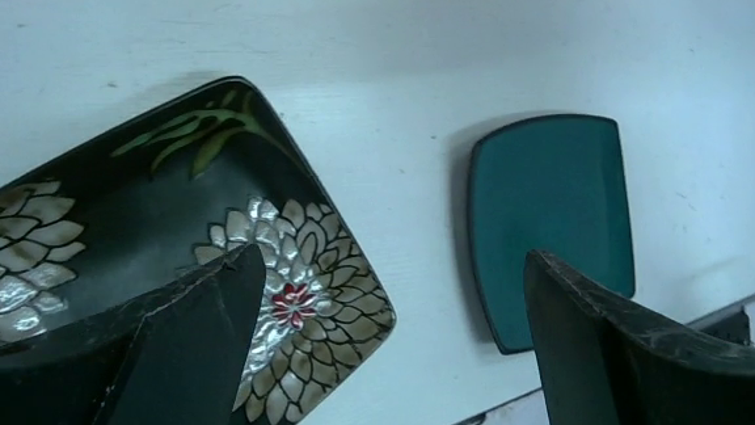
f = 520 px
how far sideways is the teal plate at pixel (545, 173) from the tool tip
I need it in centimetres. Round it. 12cm right
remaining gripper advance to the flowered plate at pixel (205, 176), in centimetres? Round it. around 11cm
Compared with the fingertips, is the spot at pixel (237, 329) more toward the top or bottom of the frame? bottom
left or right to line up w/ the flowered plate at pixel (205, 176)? left
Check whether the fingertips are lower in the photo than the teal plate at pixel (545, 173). yes
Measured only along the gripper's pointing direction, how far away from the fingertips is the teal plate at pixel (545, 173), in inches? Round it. around 8in
